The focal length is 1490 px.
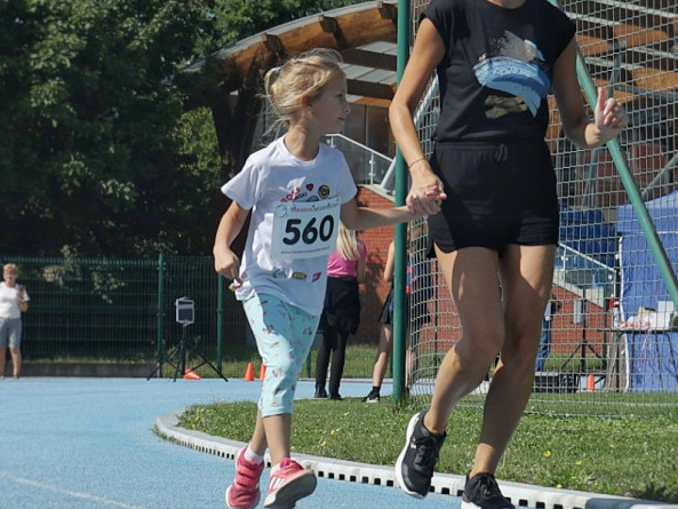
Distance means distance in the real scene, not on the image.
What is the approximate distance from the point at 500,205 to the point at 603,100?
58 centimetres

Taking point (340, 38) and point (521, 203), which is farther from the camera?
point (340, 38)

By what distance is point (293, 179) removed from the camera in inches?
254

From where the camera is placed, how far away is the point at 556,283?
13.7 m

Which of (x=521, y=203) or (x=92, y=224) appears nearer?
(x=521, y=203)

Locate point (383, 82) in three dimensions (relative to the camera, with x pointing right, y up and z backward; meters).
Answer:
(1.10, 4.25, -36.84)

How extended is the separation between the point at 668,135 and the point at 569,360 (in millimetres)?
4140

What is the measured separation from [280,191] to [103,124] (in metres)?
28.7

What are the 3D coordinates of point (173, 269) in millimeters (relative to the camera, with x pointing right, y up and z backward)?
(-3193, -285, -28933)

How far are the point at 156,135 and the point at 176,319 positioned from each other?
832cm

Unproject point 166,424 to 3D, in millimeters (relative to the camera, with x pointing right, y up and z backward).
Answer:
(-1437, -1419, -12541)

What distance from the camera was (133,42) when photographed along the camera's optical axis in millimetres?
36022

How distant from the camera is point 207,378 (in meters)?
28.2

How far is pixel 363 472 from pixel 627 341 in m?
5.94

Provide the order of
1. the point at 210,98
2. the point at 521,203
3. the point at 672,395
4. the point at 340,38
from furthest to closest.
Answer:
the point at 210,98, the point at 340,38, the point at 672,395, the point at 521,203

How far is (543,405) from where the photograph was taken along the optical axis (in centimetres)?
1131

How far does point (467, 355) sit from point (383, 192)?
2714 centimetres

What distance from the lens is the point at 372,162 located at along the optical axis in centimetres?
3480

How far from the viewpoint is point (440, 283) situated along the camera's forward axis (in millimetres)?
12031

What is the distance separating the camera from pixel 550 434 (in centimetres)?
912

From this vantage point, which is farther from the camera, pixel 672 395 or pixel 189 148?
pixel 189 148

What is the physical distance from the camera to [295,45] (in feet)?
112

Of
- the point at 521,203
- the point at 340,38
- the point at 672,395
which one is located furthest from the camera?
the point at 340,38
